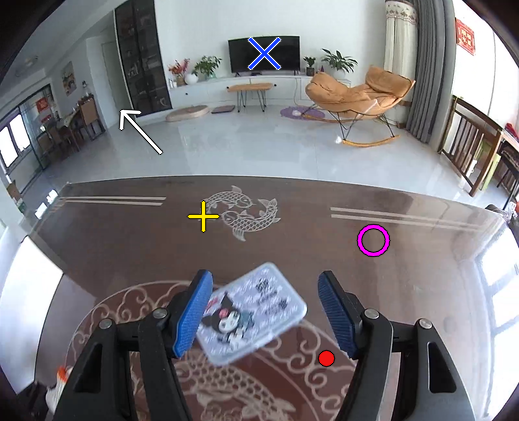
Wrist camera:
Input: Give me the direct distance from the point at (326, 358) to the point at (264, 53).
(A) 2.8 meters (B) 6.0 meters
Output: (A) 2.8 meters
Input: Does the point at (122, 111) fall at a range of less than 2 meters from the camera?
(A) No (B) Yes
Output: (A) No
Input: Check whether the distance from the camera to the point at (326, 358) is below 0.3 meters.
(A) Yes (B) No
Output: (A) Yes
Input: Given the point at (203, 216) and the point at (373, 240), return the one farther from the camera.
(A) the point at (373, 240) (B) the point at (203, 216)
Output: (B) the point at (203, 216)
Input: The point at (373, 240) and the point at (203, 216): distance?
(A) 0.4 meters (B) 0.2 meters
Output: (B) 0.2 meters
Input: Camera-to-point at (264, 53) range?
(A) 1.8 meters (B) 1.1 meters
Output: (A) 1.8 meters
